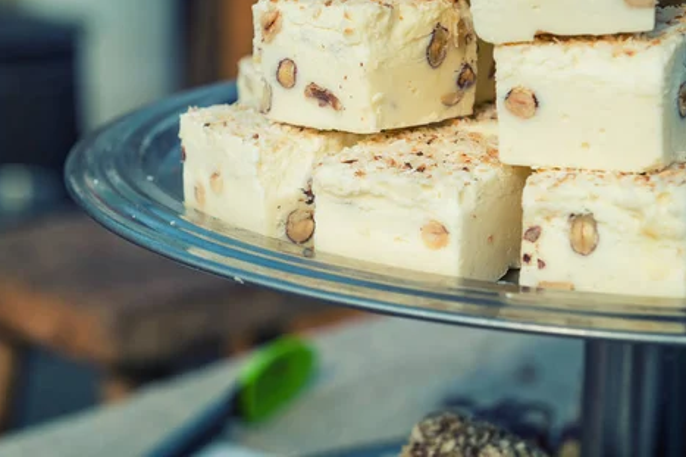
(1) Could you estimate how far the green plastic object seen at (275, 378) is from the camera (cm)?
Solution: Along the camera's viewing axis, the green plastic object seen at (275, 378) is 80.6 cm out.
